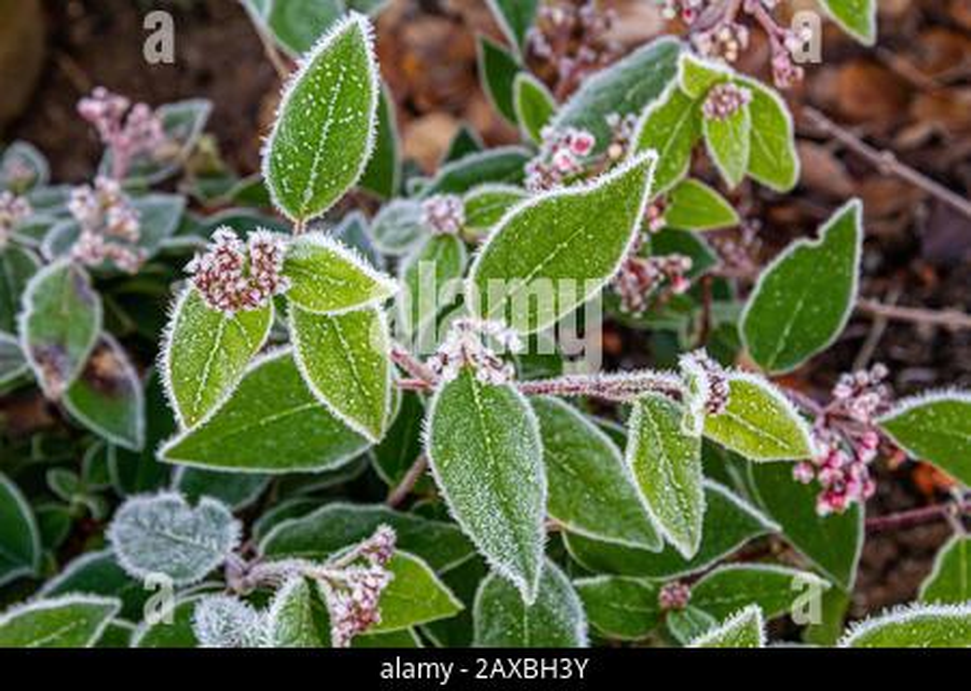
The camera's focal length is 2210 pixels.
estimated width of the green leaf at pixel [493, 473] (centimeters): 2.6
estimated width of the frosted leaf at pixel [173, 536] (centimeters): 2.4
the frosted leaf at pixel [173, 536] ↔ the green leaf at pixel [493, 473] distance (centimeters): 12.1
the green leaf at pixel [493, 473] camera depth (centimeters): 54.5
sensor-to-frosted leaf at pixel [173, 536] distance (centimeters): 62.3
